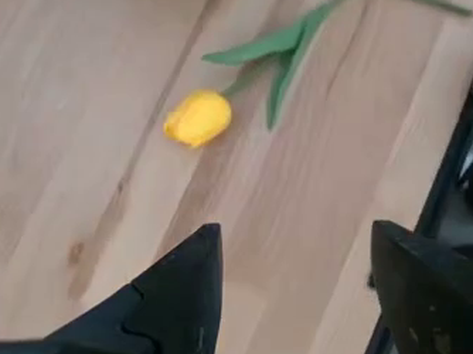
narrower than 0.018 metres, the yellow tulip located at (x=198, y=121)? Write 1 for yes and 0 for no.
0
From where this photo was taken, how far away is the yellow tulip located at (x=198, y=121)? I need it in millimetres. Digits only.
324
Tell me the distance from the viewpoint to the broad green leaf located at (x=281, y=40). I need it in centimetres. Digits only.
36.8
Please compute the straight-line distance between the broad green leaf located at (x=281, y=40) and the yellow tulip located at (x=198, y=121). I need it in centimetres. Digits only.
10.1
